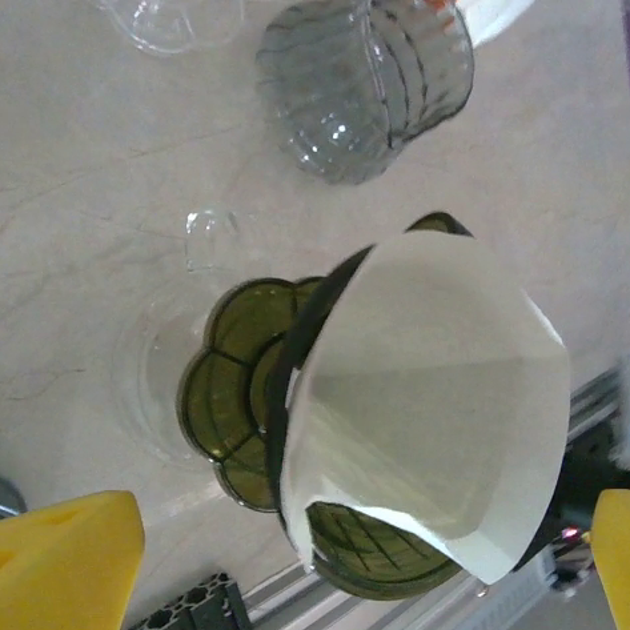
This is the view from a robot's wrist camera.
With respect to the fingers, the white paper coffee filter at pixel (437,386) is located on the right.
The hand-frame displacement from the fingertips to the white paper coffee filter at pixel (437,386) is 0.027 m right, 0.032 m down and 0.092 m forward.
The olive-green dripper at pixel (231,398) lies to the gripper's left.
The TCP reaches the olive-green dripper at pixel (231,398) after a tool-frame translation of 0.049 m left, 0.038 m down and 0.094 m forward.
